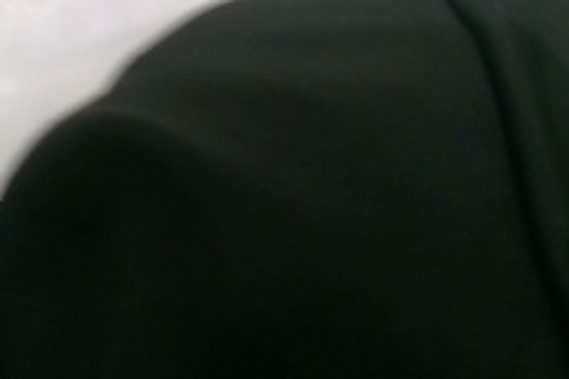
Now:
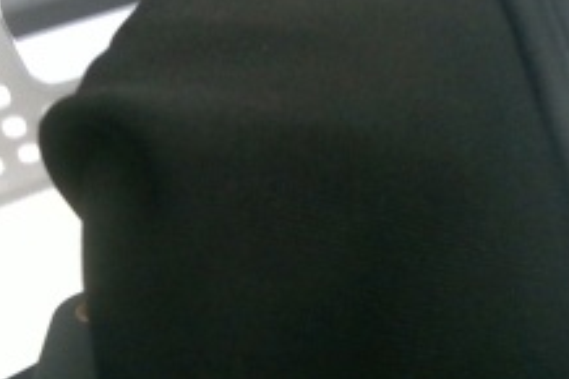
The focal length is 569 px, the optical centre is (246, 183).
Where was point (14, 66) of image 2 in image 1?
out of view
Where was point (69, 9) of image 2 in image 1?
out of view
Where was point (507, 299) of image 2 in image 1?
on the gripper
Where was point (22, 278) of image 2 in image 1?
out of view
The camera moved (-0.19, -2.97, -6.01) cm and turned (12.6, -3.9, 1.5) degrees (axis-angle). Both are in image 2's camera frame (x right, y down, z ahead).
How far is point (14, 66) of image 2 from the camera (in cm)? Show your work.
Same point in image 1: out of view, so can't triangulate
Depth ≈ 18.7 cm
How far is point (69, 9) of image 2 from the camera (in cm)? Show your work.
Same point in image 1: out of view, so can't triangulate
Depth ≈ 17.8 cm
